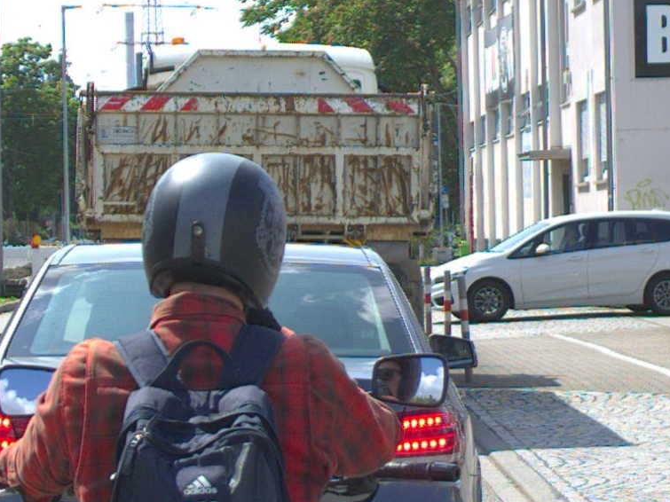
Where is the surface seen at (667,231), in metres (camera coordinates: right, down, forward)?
(5.12, -0.30, 46.80)

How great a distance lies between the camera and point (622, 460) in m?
19.1

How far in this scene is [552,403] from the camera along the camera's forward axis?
81.1 ft

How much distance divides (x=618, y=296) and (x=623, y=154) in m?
6.82

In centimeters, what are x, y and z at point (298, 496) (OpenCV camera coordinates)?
(-6, 38, 479)

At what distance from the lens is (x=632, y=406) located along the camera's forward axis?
2405 centimetres

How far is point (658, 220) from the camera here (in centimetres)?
4772

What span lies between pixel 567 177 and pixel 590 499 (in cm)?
4743

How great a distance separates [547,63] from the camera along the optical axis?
68.1m

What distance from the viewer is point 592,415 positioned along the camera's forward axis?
23.3 m

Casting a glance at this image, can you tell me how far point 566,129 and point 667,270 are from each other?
1759cm

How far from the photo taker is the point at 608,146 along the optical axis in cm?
5594

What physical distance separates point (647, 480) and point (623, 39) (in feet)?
115

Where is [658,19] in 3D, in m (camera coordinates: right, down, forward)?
(5.27, -3.74, 49.61)

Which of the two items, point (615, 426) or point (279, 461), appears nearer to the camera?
point (279, 461)

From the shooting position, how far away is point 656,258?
46.5 m

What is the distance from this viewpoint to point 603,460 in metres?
19.0

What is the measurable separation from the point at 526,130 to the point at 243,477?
223ft

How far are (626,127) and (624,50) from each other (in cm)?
145
